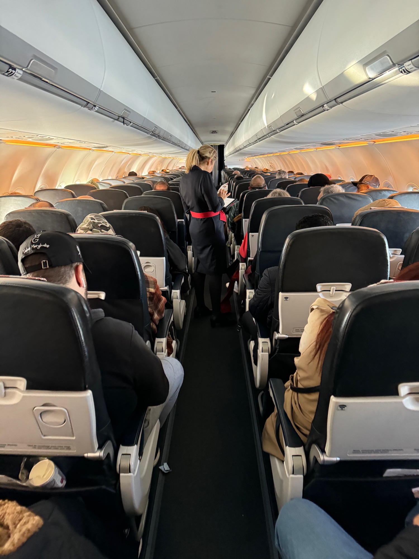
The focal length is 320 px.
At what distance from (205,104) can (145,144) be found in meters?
2.47

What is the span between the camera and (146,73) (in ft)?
18.7

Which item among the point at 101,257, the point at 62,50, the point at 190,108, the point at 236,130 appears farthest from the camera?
the point at 236,130

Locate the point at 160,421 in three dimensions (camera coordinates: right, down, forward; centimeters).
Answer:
(-31, 91, 207)

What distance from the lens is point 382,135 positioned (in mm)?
5871

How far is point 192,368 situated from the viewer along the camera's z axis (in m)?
3.38

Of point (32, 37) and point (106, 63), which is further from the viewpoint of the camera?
point (106, 63)

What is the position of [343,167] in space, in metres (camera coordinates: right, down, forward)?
(5.07, -4.25, 12.16)

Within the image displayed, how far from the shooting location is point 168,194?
578 cm

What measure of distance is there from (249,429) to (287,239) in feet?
5.27

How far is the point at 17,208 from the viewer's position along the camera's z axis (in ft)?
16.6

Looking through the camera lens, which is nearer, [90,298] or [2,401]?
[2,401]

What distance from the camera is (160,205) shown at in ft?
14.4

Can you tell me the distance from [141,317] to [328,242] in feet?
4.12

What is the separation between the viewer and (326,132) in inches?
229

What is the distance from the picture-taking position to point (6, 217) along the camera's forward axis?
10.9 feet

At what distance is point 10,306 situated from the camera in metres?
0.99

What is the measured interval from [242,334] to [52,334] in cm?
312

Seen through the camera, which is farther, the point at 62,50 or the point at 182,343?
the point at 182,343

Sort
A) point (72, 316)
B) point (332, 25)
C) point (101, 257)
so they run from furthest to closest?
point (332, 25) → point (101, 257) → point (72, 316)

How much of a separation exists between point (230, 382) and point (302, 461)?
1814mm

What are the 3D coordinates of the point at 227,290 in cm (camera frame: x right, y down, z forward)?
(28, 17, 489)

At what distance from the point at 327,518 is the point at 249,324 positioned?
5.30ft
